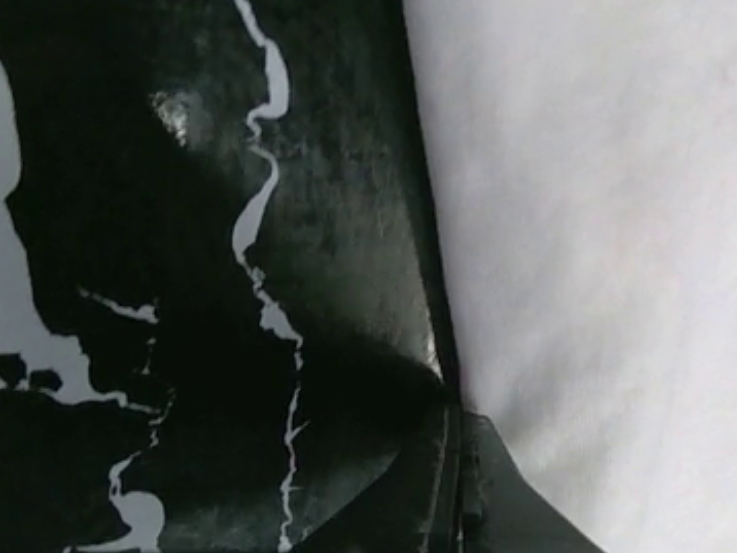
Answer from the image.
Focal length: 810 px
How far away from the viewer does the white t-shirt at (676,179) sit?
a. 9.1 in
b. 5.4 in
b
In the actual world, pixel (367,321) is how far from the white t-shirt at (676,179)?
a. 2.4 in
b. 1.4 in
a
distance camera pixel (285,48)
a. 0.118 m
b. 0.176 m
a
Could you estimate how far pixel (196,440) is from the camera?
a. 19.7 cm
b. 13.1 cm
b
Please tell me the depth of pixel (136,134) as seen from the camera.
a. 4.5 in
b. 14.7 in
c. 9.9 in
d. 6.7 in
a
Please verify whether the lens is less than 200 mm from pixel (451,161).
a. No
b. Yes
b
